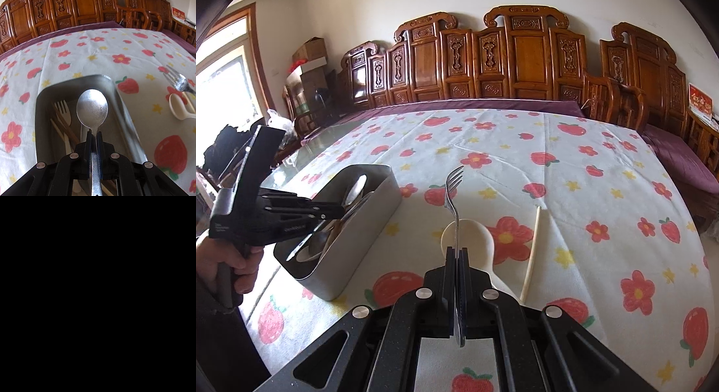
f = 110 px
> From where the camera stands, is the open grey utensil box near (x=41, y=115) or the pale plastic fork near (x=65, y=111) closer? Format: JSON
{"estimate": "open grey utensil box"}
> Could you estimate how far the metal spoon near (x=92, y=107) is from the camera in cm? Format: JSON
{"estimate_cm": 13.6}
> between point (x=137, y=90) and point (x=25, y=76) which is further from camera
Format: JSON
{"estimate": "point (x=25, y=76)"}
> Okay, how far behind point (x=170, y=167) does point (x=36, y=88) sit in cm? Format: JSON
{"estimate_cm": 11.6}
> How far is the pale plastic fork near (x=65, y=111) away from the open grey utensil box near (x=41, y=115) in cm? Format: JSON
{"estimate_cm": 4.3}
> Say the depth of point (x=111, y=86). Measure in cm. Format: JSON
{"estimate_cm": 16.8}
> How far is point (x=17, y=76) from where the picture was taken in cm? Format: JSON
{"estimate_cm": 28.4}
